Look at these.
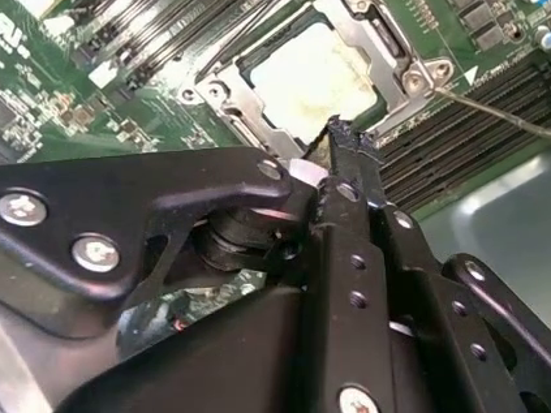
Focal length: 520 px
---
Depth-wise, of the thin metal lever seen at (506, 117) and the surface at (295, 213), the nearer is the surface at (295, 213).
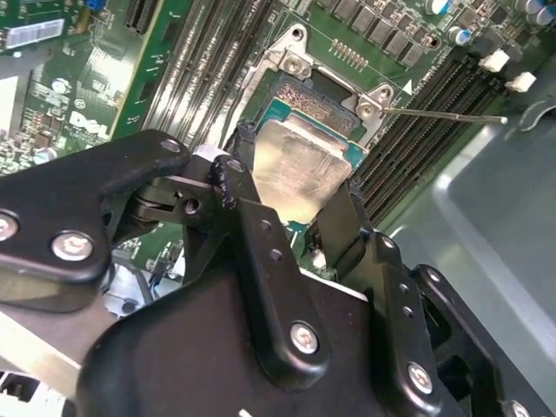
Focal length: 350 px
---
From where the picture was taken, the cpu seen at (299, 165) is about 14.2 cm away.
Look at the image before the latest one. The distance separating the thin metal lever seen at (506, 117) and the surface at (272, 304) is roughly 18.0 cm.
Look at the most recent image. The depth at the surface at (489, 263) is 16.5 cm.
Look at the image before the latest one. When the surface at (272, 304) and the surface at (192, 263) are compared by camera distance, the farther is the surface at (192, 263).
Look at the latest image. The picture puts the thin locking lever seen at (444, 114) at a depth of 17.7 cm.
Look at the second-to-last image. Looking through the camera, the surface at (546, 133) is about 22.1 cm away.
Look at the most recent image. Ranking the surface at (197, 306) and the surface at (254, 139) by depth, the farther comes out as the surface at (254, 139).
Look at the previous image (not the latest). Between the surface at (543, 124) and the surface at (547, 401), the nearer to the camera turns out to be the surface at (547, 401).
